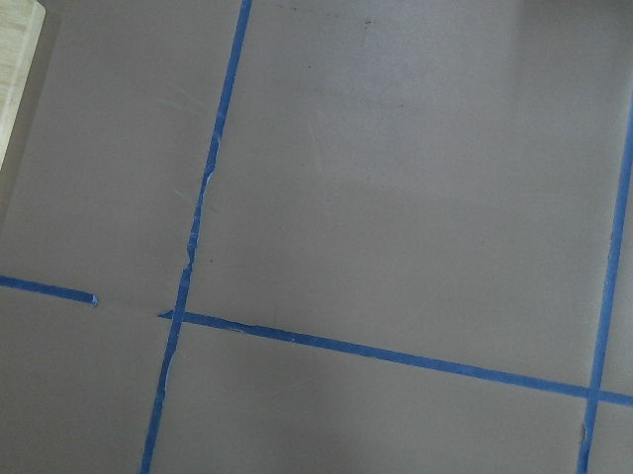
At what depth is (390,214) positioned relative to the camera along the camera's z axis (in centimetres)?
44.7

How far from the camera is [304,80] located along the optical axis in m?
0.46

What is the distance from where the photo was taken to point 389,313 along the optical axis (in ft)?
1.44

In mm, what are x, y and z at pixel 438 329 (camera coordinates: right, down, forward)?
(116, 90, 438)

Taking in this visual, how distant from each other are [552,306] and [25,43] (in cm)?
57.8

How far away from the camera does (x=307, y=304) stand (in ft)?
1.45

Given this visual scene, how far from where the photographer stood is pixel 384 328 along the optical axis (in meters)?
0.44

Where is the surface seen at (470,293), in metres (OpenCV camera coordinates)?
(0.147, 0.056, 0.440)

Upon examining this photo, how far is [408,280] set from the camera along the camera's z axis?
442 millimetres

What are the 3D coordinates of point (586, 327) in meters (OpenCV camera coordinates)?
(0.256, 0.088, 0.436)

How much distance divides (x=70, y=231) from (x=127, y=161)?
0.290ft

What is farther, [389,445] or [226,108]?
[226,108]

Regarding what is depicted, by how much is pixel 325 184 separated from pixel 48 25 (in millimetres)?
330

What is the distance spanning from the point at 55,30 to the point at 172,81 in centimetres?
13.5

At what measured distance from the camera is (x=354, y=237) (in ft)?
1.46

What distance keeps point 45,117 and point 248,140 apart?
20.8 cm

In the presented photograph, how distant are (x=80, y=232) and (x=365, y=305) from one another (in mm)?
288

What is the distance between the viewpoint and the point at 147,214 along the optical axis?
1.479 feet

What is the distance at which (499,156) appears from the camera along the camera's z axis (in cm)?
45.0

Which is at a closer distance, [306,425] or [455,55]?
[306,425]
